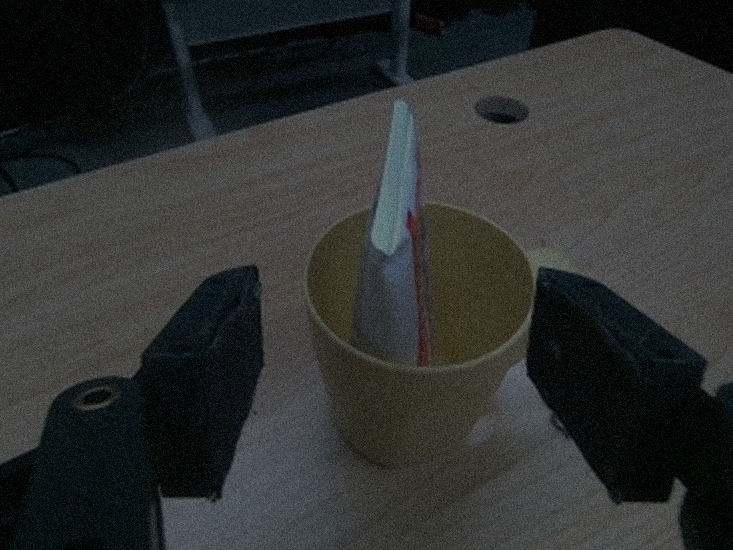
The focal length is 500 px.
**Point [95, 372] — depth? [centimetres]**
Roughly 26.7 cm from the viewpoint.

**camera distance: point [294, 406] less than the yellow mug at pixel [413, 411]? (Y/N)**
N

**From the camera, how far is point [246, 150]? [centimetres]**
It's roughly 41.2 cm from the lens.

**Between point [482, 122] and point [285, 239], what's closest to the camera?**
Point [285, 239] is nearer the lens.

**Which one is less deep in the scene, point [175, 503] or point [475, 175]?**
It's point [175, 503].

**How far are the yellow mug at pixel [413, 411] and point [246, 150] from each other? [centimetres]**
My estimate is 30.2 cm.

